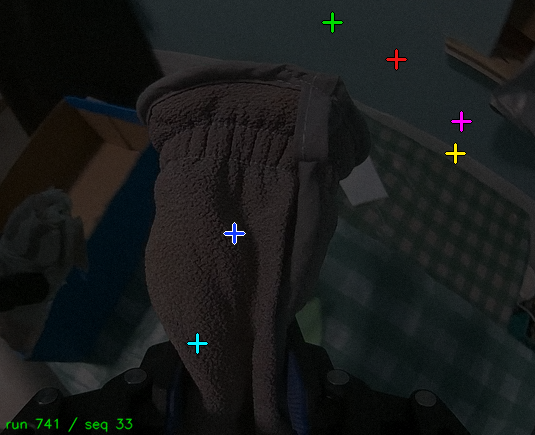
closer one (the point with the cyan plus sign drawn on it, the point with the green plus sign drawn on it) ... The point with the cyan plus sign drawn on it
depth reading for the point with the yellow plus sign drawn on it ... 28.7 inches
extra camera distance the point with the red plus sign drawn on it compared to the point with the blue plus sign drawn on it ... 20.9 inches
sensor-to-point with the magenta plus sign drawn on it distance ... 25.3 inches
